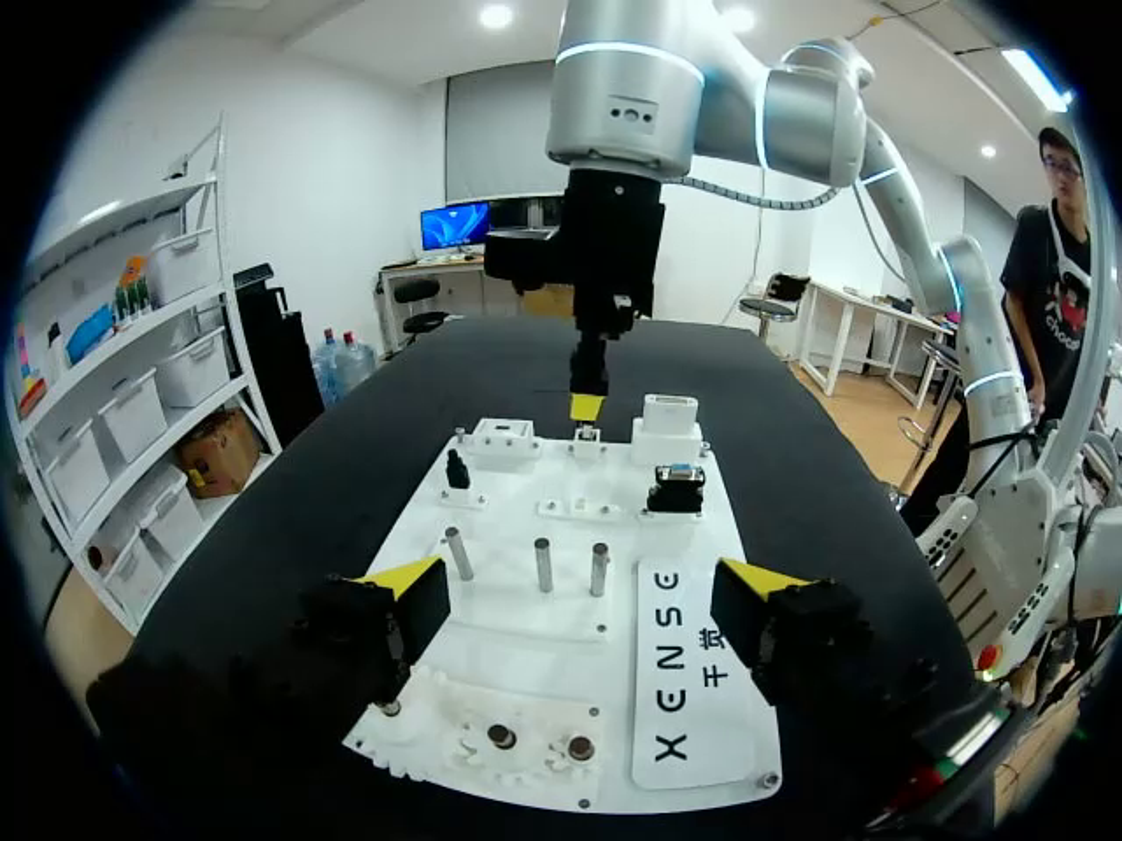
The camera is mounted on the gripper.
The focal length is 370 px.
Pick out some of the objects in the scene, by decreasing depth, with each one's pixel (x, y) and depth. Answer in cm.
1. computer monitor: [453, 226], 260.9 cm
2. black stool: [418, 295], 206.1 cm
3. black stool: [781, 300], 190.5 cm
4. cardboard box: [551, 300], 170.6 cm
5. metal peg: [453, 538], 18.6 cm
6. metal peg: [542, 545], 18.1 cm
7. metal peg: [600, 551], 17.8 cm
8. white assembly board: [579, 661], 16.4 cm

